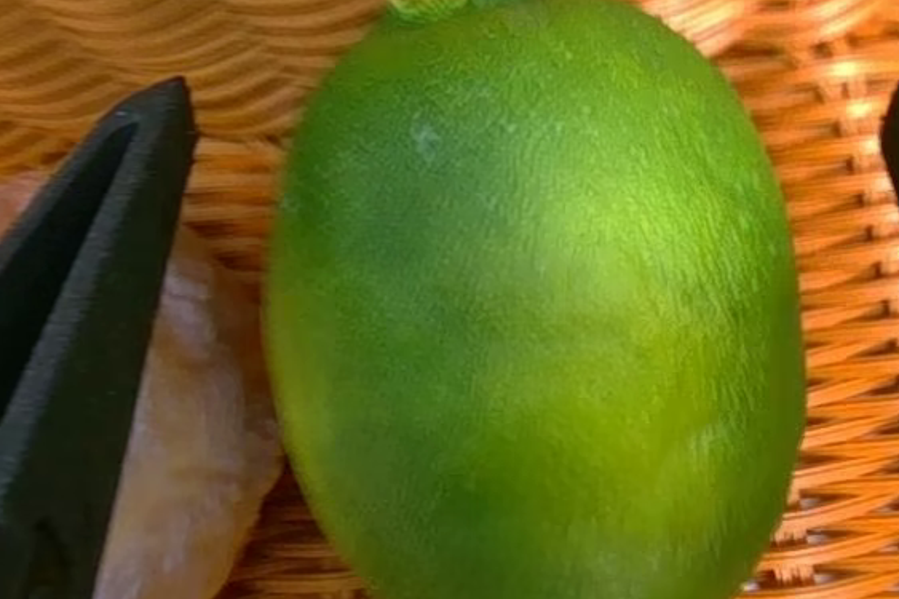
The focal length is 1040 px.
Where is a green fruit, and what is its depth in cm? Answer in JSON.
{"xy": [540, 372], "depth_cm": 10.9}
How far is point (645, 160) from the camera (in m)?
0.115
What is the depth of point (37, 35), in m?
0.158
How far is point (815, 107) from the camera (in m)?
0.179
